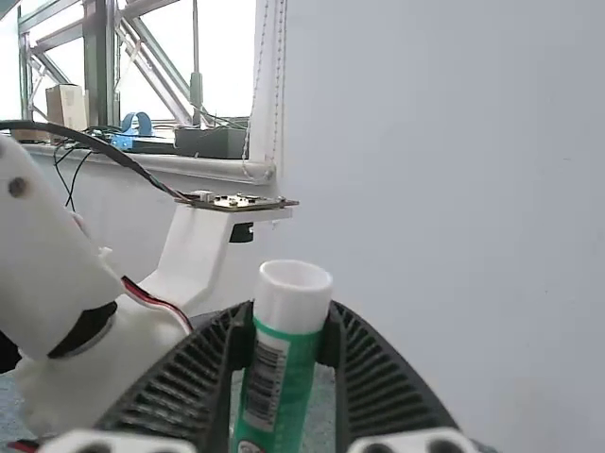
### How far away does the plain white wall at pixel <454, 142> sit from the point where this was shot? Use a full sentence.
The plain white wall at pixel <454, 142> has a depth from the camera of 42.5 cm.

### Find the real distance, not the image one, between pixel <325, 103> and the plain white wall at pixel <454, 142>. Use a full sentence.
Pixel <325, 103> and the plain white wall at pixel <454, 142> sit about 18.2 cm from each other.

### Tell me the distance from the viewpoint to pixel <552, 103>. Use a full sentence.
Pixel <552, 103> lies at roughly 36.3 cm from the camera.

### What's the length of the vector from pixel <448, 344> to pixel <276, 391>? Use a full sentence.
From pixel <448, 344> to pixel <276, 391> it is 36.6 cm.

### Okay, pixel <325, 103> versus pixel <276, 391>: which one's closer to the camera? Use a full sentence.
When pixel <325, 103> and pixel <276, 391> are compared by distance to the camera, the closer is pixel <276, 391>.

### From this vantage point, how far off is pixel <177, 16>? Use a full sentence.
The estimated depth of pixel <177, 16> from the camera is 101.7 cm.

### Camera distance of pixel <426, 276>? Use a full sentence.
In camera coordinates, pixel <426, 276> has a depth of 44.9 cm.

